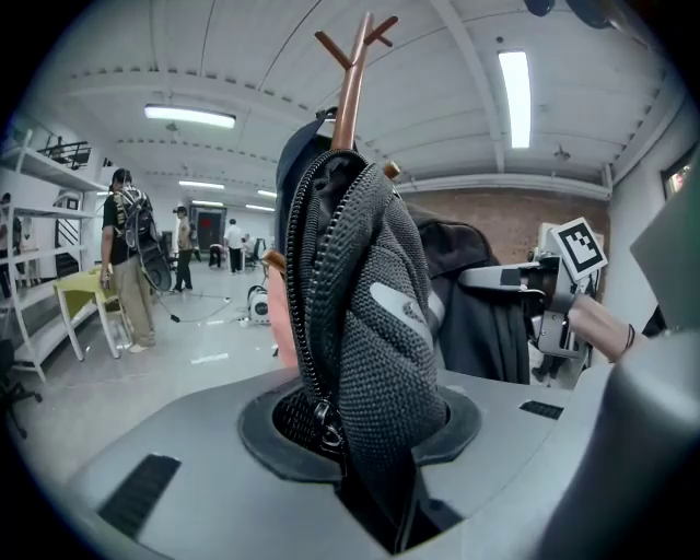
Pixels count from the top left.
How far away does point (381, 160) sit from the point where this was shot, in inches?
That's 106.4 in.

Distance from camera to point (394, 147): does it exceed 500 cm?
No.

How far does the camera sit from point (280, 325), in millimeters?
Depth: 1133 mm.

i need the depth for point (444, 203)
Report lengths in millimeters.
Close to 2879 mm.

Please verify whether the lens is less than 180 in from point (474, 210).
Yes.

